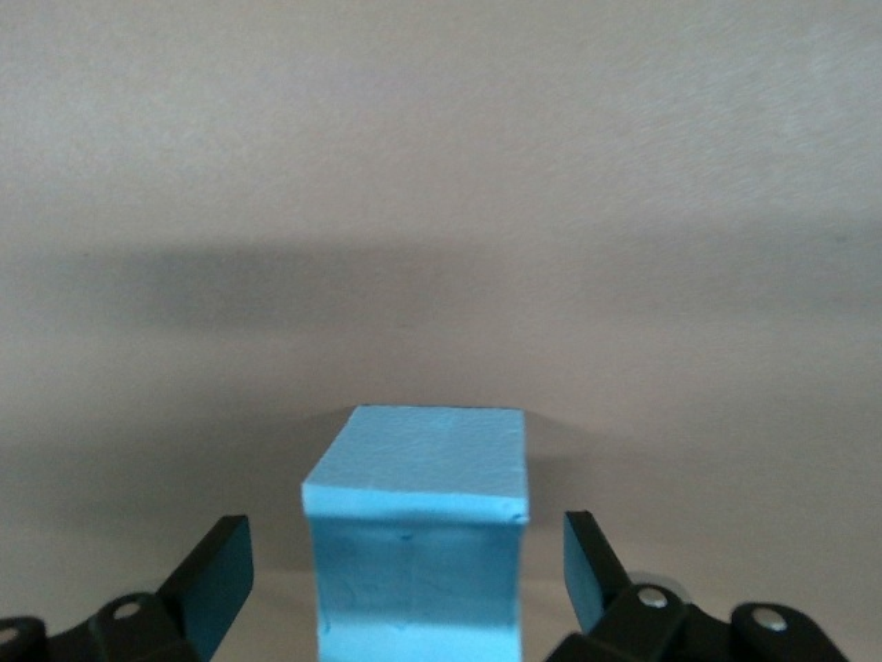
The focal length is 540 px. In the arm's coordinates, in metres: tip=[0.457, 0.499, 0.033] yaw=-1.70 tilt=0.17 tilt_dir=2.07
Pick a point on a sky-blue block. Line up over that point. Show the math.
Sky-blue block: at (418, 504)
Going straight down, the gripper lands at: (409, 527)
Gap right in the image ≈ 0.010 m
Gap up in the image ≈ 0.027 m
Image right, in the arm's axes = (cos(yaw), sin(yaw)) = (cos(-1.70), sin(-1.70)) = (-0.129, -0.992)
Image up, in the arm's axes = (-sin(yaw), cos(yaw)) = (0.992, -0.129)
Move = gap right × image right + gap up × image up = 0.010 × (-0.129, -0.992) + 0.027 × (0.992, -0.129) = (0.025, -0.013) m
Goal = tip + move = (0.457, 0.499) + (0.025, -0.013) = (0.482, 0.486) m
Distance to move = √(0.025² + (-0.013)²) = 0.028 m
Lined up to begin with (within 0.02 m)? 0.028 ≥ 0.02, so no
